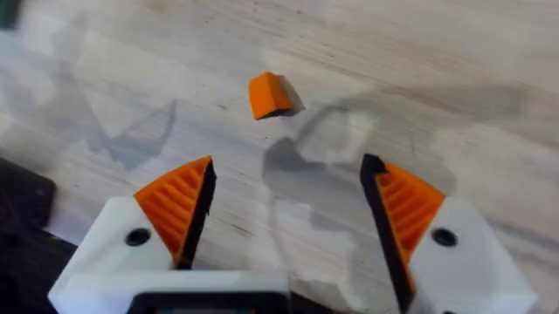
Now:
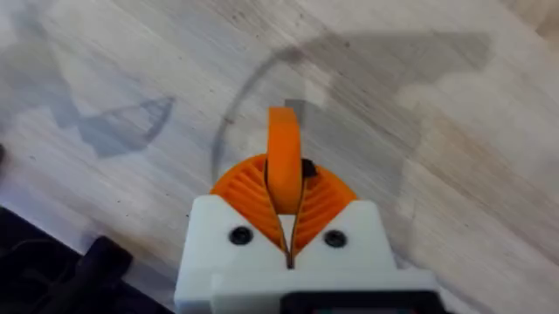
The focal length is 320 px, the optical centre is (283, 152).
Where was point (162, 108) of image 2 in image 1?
[169, 113]
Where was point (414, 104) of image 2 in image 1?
[373, 44]
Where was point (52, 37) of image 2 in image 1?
[80, 80]
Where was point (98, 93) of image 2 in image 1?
[118, 115]
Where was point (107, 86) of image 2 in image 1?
[124, 107]
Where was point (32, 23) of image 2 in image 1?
[65, 74]
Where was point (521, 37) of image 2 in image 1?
out of view
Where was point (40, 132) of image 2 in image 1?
[81, 161]
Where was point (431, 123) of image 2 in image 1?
[395, 57]
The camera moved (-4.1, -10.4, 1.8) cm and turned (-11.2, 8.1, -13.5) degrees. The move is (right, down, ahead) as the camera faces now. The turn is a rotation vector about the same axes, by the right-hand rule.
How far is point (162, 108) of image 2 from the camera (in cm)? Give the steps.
In image 1: (169, 113)
Lens distortion: small
Without the rotation = (169, 113) rotated by (11.2, -8.1, 13.5) degrees = (129, 8)
Disparity in y = 8 − 108 = -100 px
Pixels from centre = 8 − 152 = -144 px
Depth = (focal length × move down − pixels from centre × move ahead) ÷ disparity = (320 × (-10.4) − (-144) × 1.8) ÷ (-100) = (-3328 − (-259.2)) ÷ (-100) = -3068.8 ÷ (-100) = 30.7 cm
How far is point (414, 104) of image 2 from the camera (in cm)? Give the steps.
In image 1: (373, 44)
Lens distortion: small
Without the rotation = (373, 44) rotated by (11.2, -8.1, 13.5) degrees = (362, -5)
Disparity in y = -5 − 104 = -109 px
Pixels from centre = -5 − 152 = -157 px
Depth = (focal length × move down − pixels from centre × move ahead) ÷ disparity = (320 × (-10.4) − (-157) × 1.8) ÷ (-109) = (-3328 − (-282.6)) ÷ (-109) = -3045.4 ÷ (-109) = 27.9 cm
